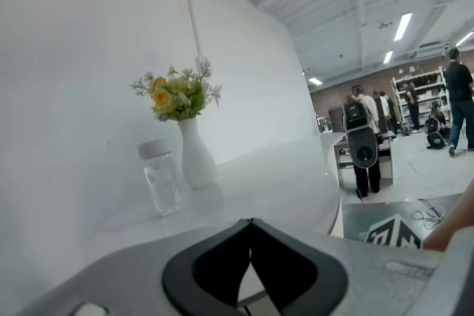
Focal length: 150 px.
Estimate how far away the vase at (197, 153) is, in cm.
45.6
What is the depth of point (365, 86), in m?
4.84
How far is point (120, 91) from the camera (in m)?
0.48
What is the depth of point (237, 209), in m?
0.24
